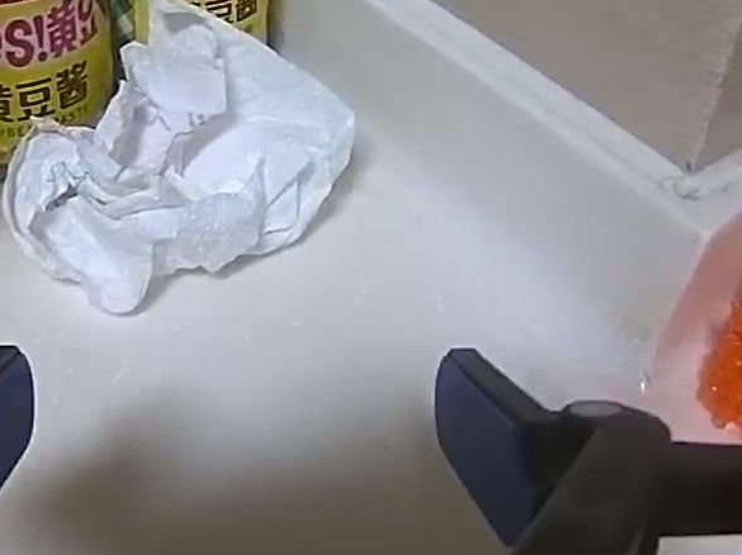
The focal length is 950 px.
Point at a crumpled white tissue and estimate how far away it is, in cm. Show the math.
Location: (178, 170)
Edge pixels: (83, 292), (268, 46)
Size in pixels = sqrt((268 - 83)^2 + (292 - 46)^2) = 308 px
Physical size ≈ 9.2 cm
Depth = focal length * physical size / size in pixels = 950 * 9.2 / 308 = 28.4 cm
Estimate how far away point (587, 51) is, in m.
0.248
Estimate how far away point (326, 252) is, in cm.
29.0
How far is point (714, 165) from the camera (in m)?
0.234
